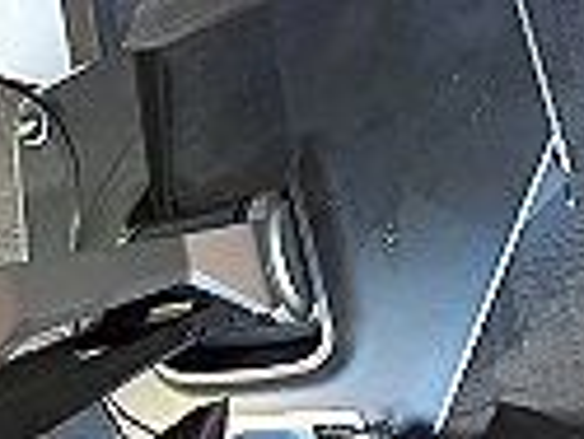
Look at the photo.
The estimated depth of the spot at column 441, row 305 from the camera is 14.6 inches.
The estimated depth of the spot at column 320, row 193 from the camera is 16.4 inches.
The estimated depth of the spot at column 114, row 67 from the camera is 20.9 inches.
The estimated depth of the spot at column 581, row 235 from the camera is 23.2 inches.
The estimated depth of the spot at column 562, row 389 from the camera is 24.0 inches.
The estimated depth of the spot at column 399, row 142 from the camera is 15.5 inches.
